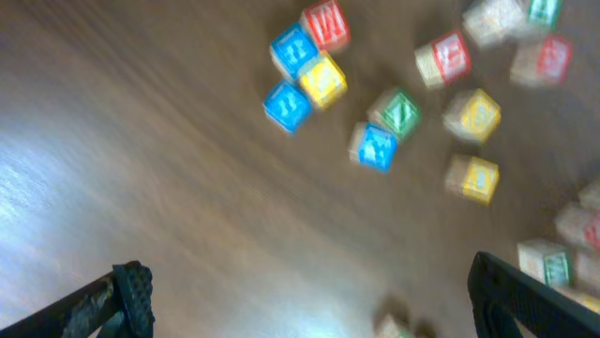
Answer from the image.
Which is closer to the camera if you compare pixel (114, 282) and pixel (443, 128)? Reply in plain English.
Going with pixel (114, 282).
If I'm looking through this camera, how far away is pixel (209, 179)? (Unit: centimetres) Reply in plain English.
Maybe 29.1 cm.
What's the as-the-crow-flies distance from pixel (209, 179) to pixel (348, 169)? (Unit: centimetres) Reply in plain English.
Close to 13.6 cm.
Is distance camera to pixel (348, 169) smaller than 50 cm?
Yes.
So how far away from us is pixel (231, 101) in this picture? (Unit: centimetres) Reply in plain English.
28.4 cm, roughly.
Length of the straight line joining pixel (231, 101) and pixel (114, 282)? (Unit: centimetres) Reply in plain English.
approx 22.4 cm
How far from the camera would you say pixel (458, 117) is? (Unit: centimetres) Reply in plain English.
28.7 cm from the camera.
